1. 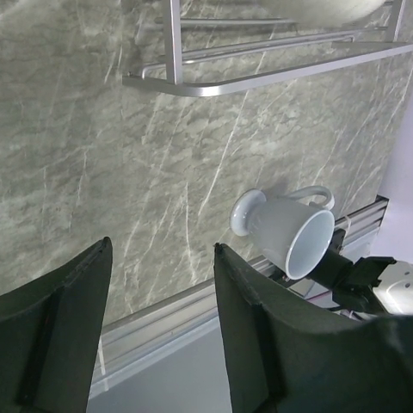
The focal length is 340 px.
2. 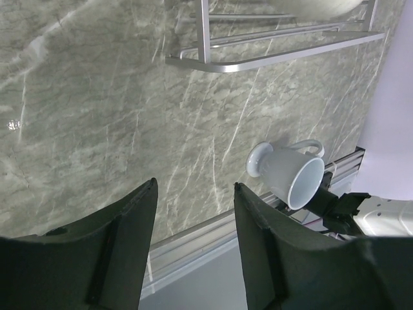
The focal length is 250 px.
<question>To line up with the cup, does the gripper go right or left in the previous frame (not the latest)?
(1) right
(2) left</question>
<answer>1</answer>
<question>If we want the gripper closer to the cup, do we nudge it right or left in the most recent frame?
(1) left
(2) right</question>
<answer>2</answer>
